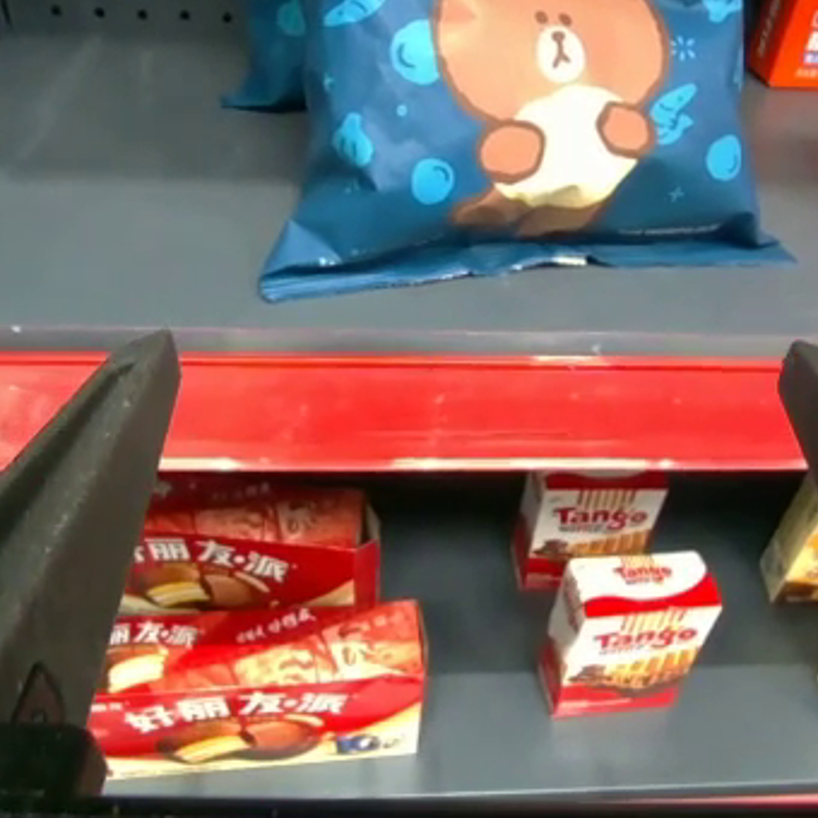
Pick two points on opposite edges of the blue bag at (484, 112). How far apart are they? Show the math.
True size ≈ 15.8 cm
Opposite edges: (314, 125), (738, 93)
Apparent size = √((738 - 314)² + (125 - 93)²) = 425 px
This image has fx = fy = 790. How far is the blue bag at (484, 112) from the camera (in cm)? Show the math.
Depth = focal length · true size / apparent size = 790 · 15.8 / 425 = 29.4 cm
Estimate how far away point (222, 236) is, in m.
0.318
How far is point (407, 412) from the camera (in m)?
0.277
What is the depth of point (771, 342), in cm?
28.0
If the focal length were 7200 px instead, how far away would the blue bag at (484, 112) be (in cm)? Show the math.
Depth = focal length · true size / apparent size = 7200 · 15.8 / 425 = 267.7 cm
